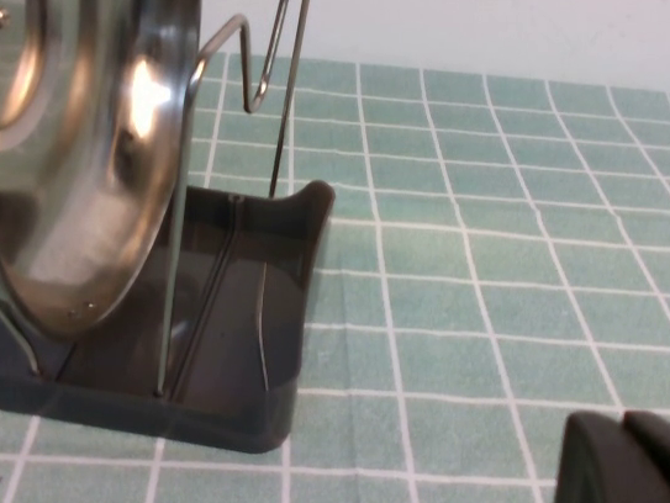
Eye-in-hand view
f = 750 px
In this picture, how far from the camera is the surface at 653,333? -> 0.450 m
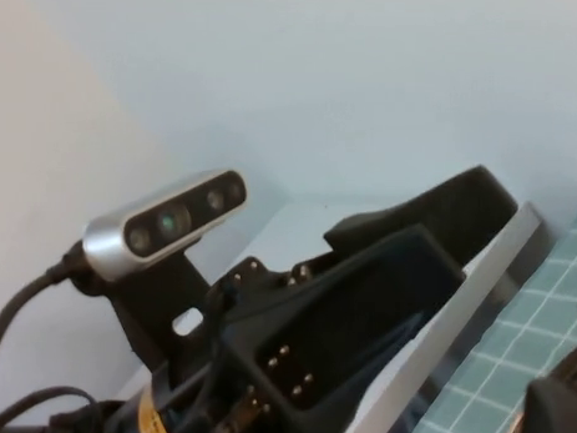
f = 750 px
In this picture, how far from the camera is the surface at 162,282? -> 0.312 m
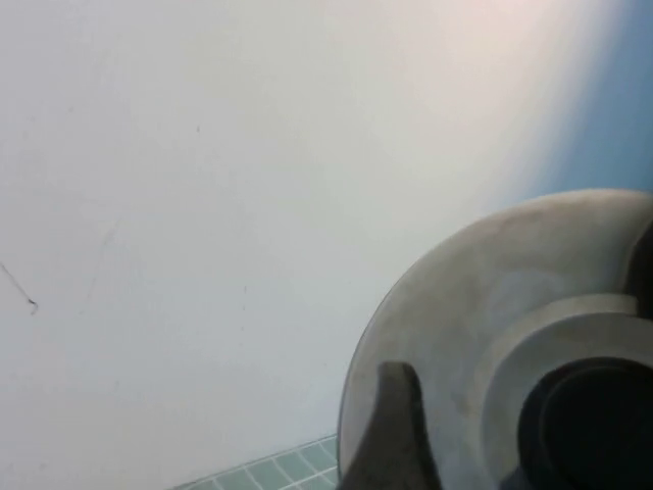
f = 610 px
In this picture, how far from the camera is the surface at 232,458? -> 0.657 m
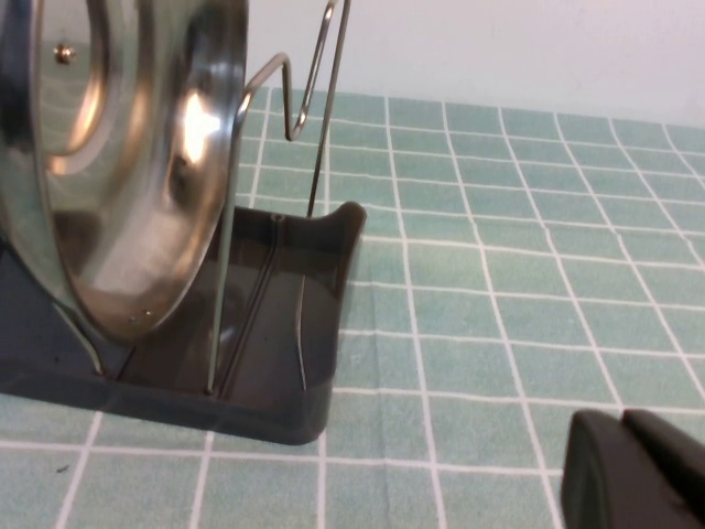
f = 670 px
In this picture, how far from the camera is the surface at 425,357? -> 0.402 m
